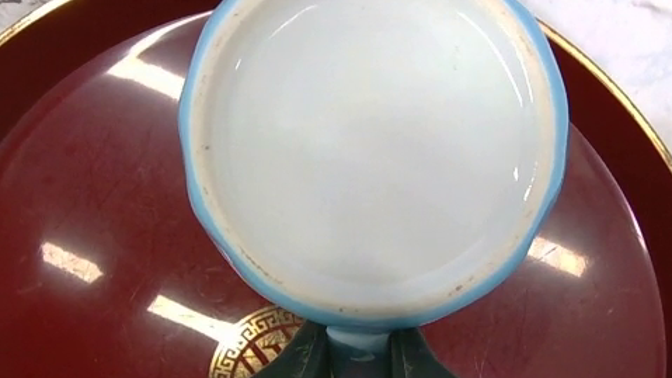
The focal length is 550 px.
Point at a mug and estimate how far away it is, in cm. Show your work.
Pixel: (373, 87)
Edges: (221, 1), (505, 277)
Size in pixels = sqrt((505 - 221)^2 + (277 - 1)^2) = 396 px
Real size ≈ 7.8 cm
Distance from the camera = focal length * real size / size in pixels = 550 * 7.8 / 396 = 10.8 cm
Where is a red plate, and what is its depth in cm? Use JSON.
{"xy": [90, 302], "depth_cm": 20.5}
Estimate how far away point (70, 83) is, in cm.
19.0
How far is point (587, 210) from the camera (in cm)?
19.8
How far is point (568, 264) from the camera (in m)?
0.202
